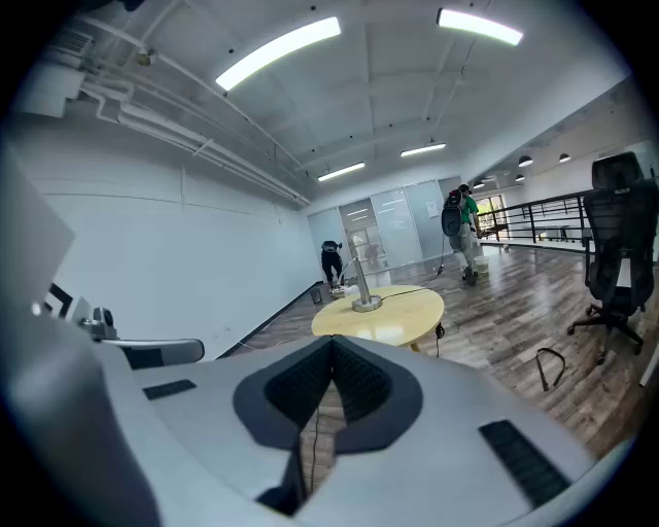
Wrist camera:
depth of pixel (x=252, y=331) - 2.37m
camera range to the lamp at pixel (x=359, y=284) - 0.75m
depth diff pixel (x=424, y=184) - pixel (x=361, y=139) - 0.67m
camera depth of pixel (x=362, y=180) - 4.82m
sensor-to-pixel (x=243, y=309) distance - 2.38m
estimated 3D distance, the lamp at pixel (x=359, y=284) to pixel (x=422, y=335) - 0.38m
